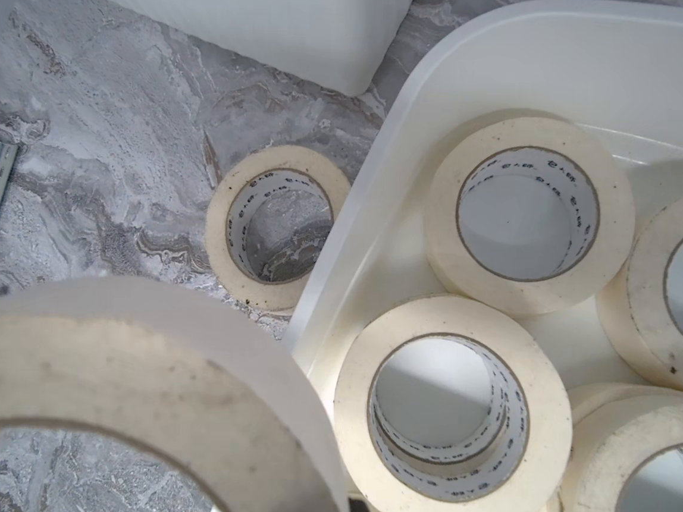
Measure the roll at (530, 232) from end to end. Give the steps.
Real span ≈ 11.9 cm
Endpoints: (510, 120), (545, 312)
Span in the image = √((545 − 510)² + (312 − 120)²) = 195 px
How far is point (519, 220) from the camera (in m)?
0.286
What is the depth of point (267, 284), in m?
0.309
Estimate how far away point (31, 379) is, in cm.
6.3
